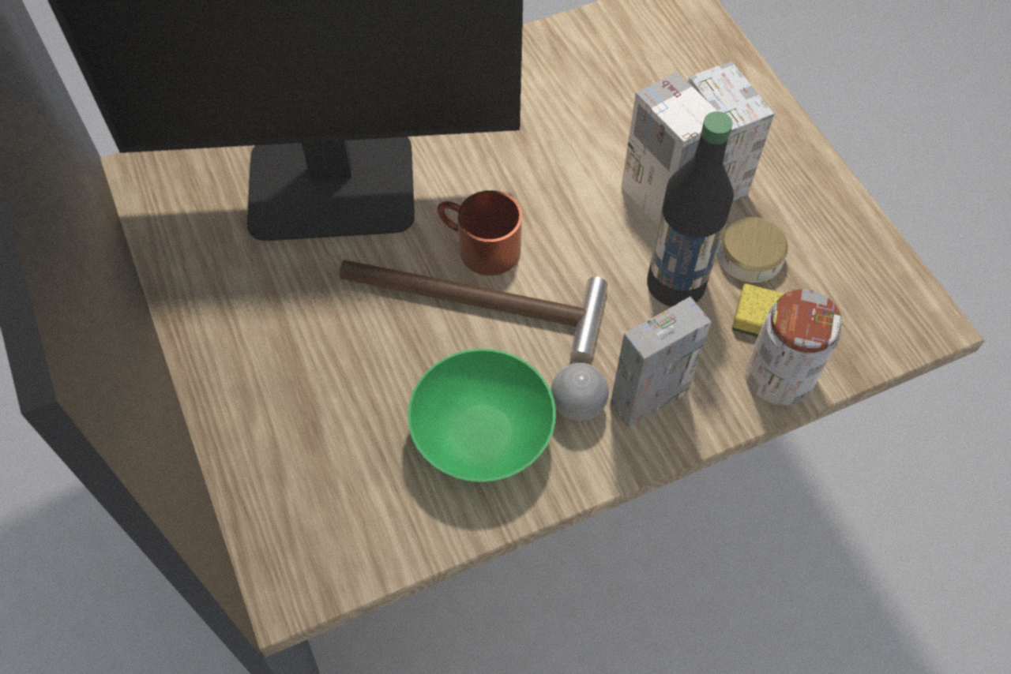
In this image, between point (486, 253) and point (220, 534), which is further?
point (486, 253)

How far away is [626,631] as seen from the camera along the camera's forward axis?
6.350ft

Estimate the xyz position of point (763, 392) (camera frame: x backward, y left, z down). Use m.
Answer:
(-1.248, -0.305, 0.066)

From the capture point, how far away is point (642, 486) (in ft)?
3.966

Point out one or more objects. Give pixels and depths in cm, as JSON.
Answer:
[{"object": "box", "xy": [659, 361], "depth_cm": 113.0}, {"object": "bowl", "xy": [481, 415], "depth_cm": 124.8}]

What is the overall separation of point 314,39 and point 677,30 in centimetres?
62.4

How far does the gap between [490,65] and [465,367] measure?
0.359 metres

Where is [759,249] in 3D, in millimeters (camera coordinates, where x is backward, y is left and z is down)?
(-1334, -321, -111)

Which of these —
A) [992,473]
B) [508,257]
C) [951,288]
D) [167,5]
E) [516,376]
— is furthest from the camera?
[951,288]

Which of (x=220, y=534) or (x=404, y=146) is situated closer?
(x=220, y=534)

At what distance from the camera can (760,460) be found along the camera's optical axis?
6.922 feet

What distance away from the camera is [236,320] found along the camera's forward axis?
131.9cm

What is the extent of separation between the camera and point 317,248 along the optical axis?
137.5 cm

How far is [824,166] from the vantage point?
4.751ft

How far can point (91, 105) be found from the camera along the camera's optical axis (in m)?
2.582

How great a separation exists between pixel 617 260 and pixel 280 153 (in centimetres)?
48.3

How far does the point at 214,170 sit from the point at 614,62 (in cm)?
59.3

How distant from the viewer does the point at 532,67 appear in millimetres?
1540
